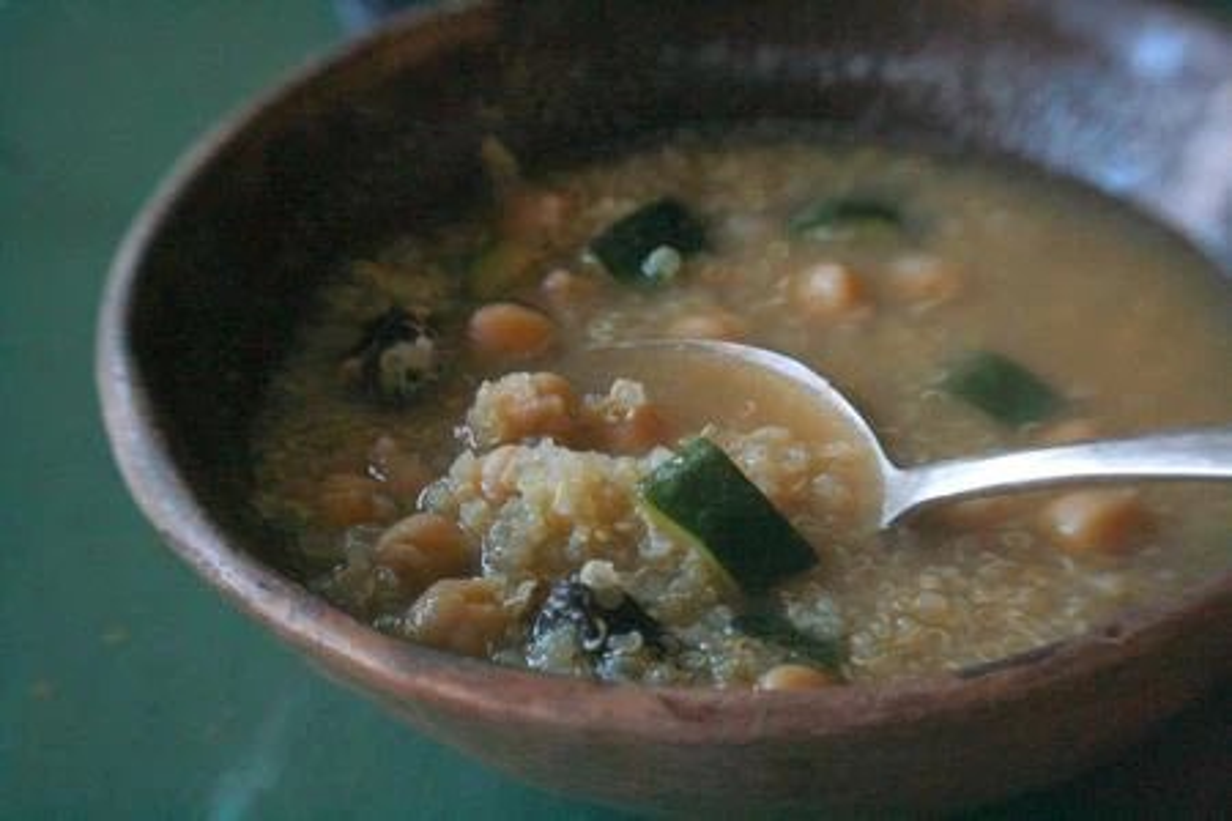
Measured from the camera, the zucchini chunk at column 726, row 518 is 0.266 m away.
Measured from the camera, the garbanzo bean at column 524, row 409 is 0.288 m away.
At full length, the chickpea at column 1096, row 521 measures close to 0.011 m.
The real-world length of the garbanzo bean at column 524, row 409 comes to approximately 0.012 m.
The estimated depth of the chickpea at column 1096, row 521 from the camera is 0.272 m.
